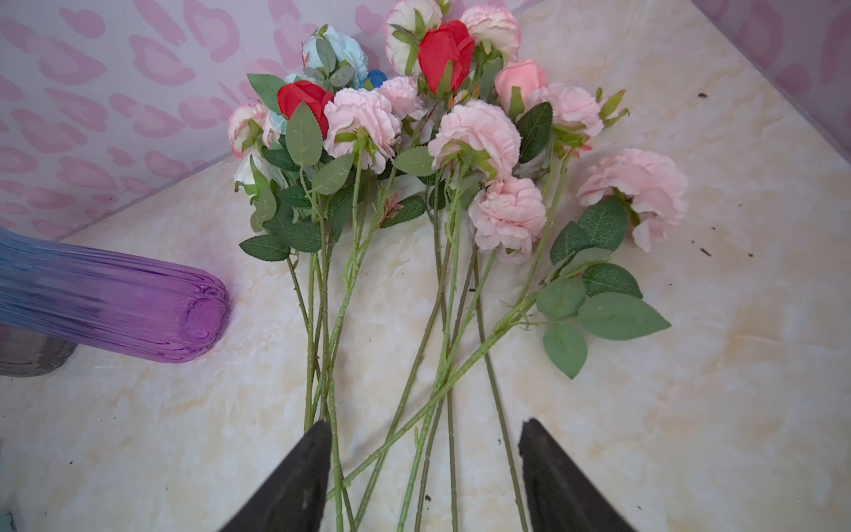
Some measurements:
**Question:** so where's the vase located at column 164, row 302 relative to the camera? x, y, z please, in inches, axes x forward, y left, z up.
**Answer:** (13.9, 12.2, -1.5)

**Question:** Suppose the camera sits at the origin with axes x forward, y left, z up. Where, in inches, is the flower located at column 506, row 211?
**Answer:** (9.5, -2.7, 1.7)

